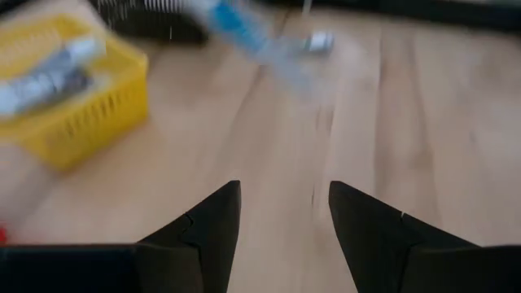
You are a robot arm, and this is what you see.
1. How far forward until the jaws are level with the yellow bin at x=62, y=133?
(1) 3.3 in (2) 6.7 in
1
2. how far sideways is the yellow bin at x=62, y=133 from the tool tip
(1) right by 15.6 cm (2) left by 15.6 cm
2
